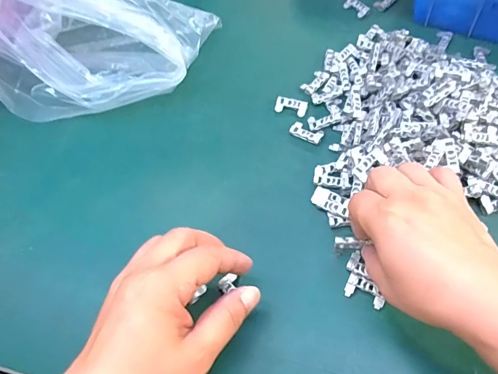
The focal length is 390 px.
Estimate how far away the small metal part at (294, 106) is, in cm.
37.5
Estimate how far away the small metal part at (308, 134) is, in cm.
36.0
